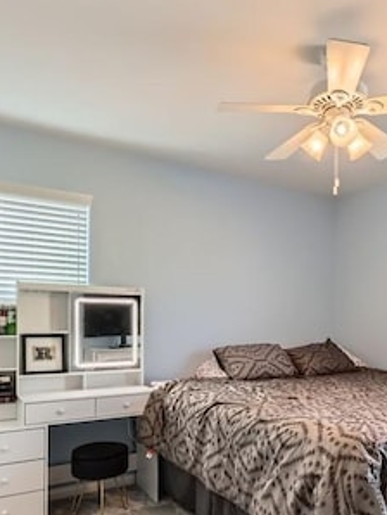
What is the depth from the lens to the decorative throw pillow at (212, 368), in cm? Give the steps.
Edges: (193, 376), (227, 376)
Actual size across the line of sight ≈ 27.2 cm
Size in the image = 227 - 193 = 34 px
Focal length ≈ 470 px
Distance from the camera = focal length · actual size / size in the image = 470 · 27.2 / 34 = 376.0 cm
